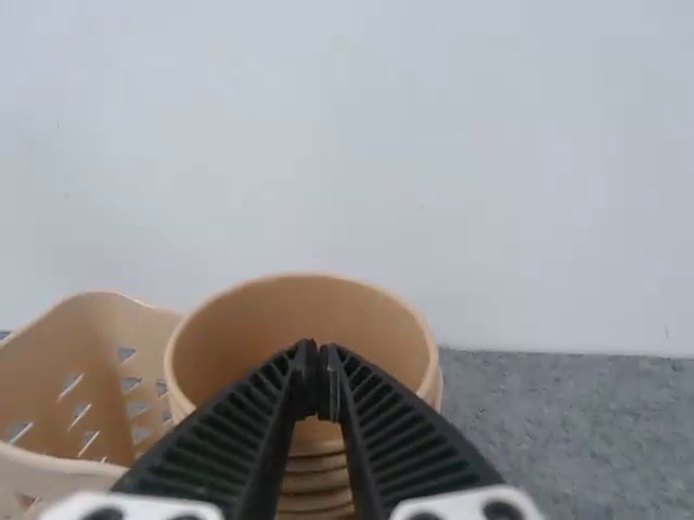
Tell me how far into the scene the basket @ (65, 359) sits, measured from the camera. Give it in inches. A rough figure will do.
7 inches
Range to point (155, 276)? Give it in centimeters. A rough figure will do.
41 centimeters
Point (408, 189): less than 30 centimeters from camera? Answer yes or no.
No
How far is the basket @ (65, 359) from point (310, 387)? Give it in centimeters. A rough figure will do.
12 centimeters
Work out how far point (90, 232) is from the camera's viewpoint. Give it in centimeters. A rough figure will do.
39 centimeters
